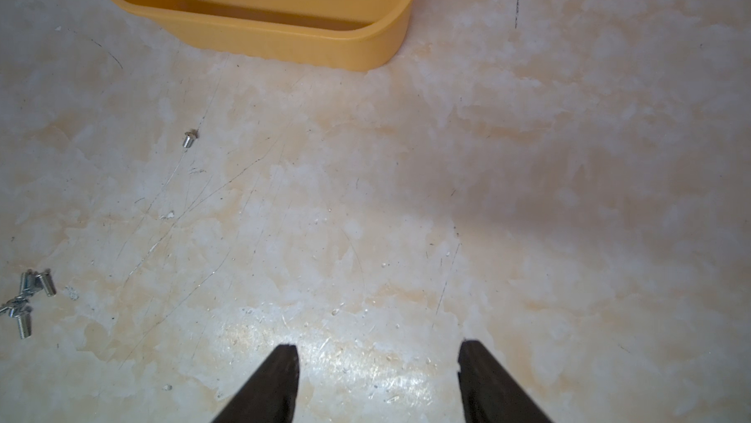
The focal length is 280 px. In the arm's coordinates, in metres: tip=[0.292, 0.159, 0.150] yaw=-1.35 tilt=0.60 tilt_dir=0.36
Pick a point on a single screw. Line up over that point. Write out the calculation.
Single screw: pixel (191, 138)
Spot straight below the gripper: (391, 295)
Offset right in the picture ≈ -0.185 m
Offset up in the picture ≈ 0.130 m
Picture right, in the arm's axes = (cos(yaw), sin(yaw)) = (cos(-1.35), sin(-1.35)) = (0.219, -0.976)
Picture up, in the arm's axes = (-sin(yaw), cos(yaw)) = (0.976, 0.219)
Move = offset right × picture right + offset up × picture up = -0.185 × (0.219, -0.976) + 0.130 × (0.976, 0.219) = (0.086, 0.209) m
Goal = tip + move = (0.292, 0.159) + (0.086, 0.209) = (0.378, 0.368) m
Distance to move = √(0.086² + 0.209²) = 0.226 m
Already lined up (within 0.02 m)? 0.226 ≥ 0.02, so no
